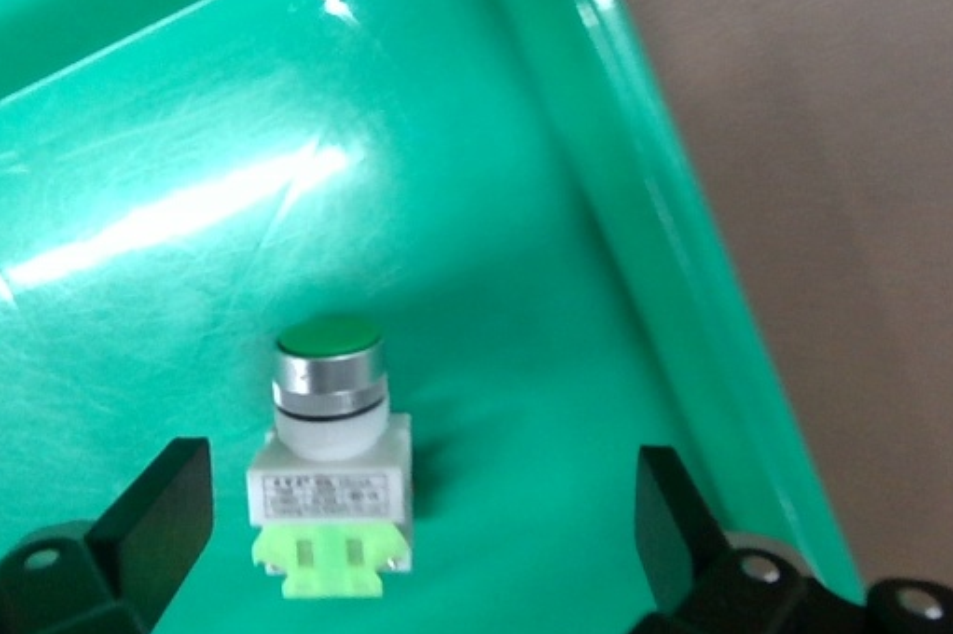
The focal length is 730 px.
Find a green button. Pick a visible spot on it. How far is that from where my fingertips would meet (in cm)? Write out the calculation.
Where the fingertips would meet: pixel (424, 486), depth: about 16.4 cm
Green button: pixel (325, 336), depth: about 18.3 cm
Forward = object depth - fingertip depth = 18.3 - 16.4 = 1.9 cm
Right of the fingertips: about -2.6 cm
Down from the fingertips: about -3.1 cm
Distance = sqrt(forward^2 + right^2 + down^2) = sqrt(1.9^2 + (-2.6)^2 + (-3.1)^2) = 4.5 cm
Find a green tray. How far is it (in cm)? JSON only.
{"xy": [329, 73], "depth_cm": 18.4}
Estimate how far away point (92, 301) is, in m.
0.192
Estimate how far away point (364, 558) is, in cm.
17.3
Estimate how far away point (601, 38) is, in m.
0.159
